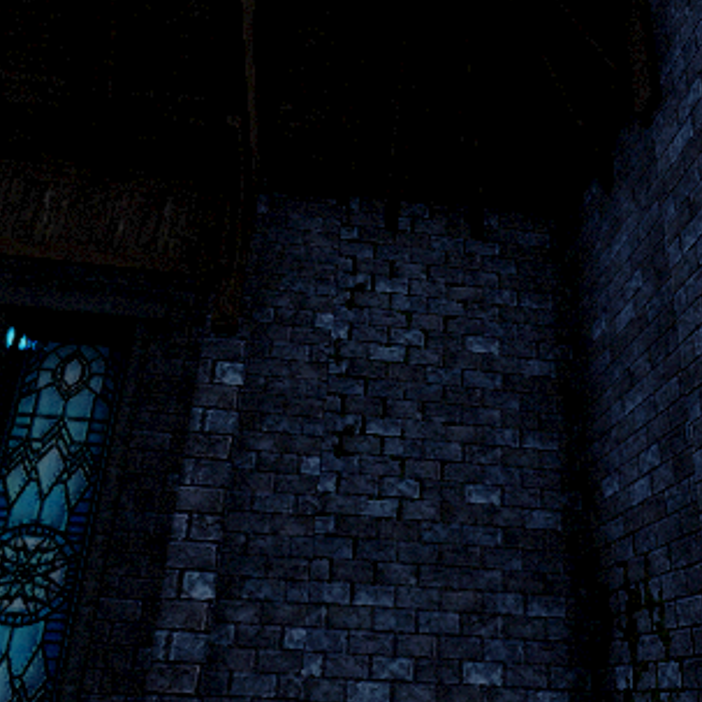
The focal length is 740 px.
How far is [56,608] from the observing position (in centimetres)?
651

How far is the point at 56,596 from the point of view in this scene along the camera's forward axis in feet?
21.5

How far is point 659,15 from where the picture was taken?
5.63 meters

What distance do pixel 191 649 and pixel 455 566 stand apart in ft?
7.63

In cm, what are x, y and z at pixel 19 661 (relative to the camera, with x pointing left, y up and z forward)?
(277, -263, 630)

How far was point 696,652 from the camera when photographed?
4.59 m

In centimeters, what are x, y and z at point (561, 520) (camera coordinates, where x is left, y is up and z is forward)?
(-198, -159, 672)

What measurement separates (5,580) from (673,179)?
632cm

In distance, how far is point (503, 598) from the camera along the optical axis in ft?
20.9

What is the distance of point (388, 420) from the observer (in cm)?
702

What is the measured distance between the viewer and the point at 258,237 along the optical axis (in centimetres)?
771

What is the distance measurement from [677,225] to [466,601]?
11.7 feet

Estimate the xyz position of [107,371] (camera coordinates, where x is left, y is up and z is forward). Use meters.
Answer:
(2.38, -0.23, 7.49)

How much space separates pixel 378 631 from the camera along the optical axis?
618 centimetres

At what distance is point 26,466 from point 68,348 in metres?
1.24

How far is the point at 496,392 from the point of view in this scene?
7.23 meters

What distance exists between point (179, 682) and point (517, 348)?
4359 millimetres
